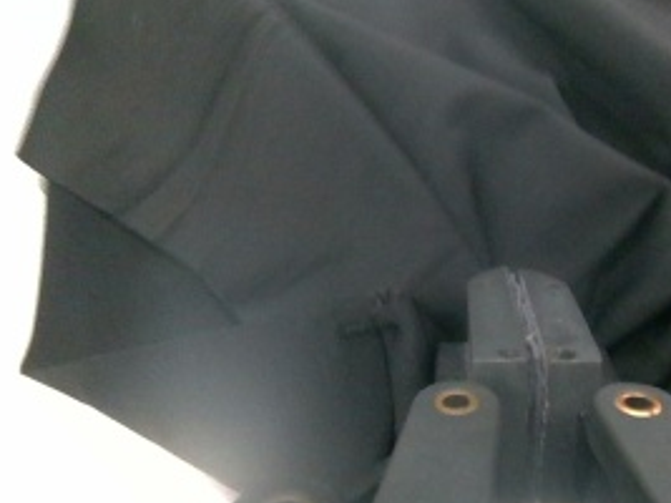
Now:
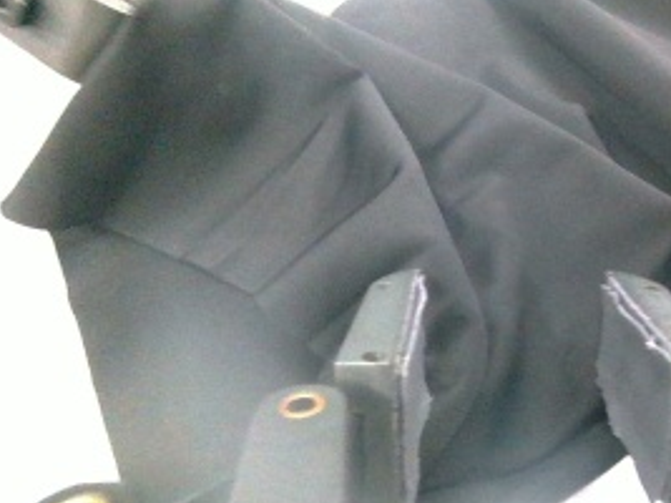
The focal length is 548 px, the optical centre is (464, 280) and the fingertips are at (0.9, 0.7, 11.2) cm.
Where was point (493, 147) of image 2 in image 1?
[453, 123]
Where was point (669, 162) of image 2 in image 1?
[642, 130]
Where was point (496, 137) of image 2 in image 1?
[456, 112]
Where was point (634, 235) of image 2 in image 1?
[600, 207]
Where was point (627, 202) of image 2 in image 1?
[593, 174]
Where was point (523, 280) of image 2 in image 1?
[480, 254]
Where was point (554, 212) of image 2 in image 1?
[515, 185]
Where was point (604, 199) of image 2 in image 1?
[568, 172]
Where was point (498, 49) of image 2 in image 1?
[464, 18]
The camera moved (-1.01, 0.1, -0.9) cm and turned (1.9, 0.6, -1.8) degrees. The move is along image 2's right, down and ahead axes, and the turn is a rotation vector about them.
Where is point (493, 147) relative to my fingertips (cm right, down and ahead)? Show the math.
Same point in image 1: (453, 123)
Lens distortion: small
Without the rotation = (453, 123) rotated by (-1.9, -0.6, 1.8) degrees = (452, 142)
Parallax in x = 452 - 493 = -41 px
Pixels from centre = 452 - 464 = -12 px
Depth = (focal length × move right - pixels from centre × move ahead) / parallax = (548 × (-1.01) - (-12) × (-0.9)) / (-41) = (-553.48 - 10.8) / (-41) = -564.28 / (-41) = 13.8 cm
Right of the camera = (x - centre x) × depth / focal length = (493 - 464) × 13.8 / 548 = 0.7 cm
Down from the camera = (y - centre y) × depth / focal length = (147 - 280) × 13.8 / 548 = -3.3 cm
Offset = (right, down, depth) - fingertips = (0.7, -3.3, 13.8) - (0.9, 0.7, 11.2) = (-0.2, -4.0, 2.6) cm
Between the fingers? no
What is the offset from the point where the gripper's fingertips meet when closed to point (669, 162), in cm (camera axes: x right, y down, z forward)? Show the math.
Same point in image 1: (642, 130)
Lens distortion: small
Without the rotation = (642, 130) rotated by (-1.9, -0.6, 1.8) degrees = (639, 155)
Parallax in x = 639 - 669 = -30 px
Pixels from centre = 639 - 464 = 175 px
Depth = (focal length × move right - pixels from centre × move ahead) / parallax = (548 × (-1.01) - 175 × (-0.9)) / (-30) = (-553.48 - (-157.5)) / (-30) = -395.98 / (-30) = 13.2 cm
Right of the camera = (x - centre x) × depth / focal length = (669 - 464) × 13.2 / 548 = 4.9 cm
Down from the camera = (y - centre y) × depth / focal length = (162 - 280) × 13.2 / 548 = -2.8 cm
Offset = (right, down, depth) - fingertips = (4.9, -2.8, 13.2) - (0.9, 0.7, 11.2) = (4.0, -3.5, 2.0) cm
Between the fingers? no
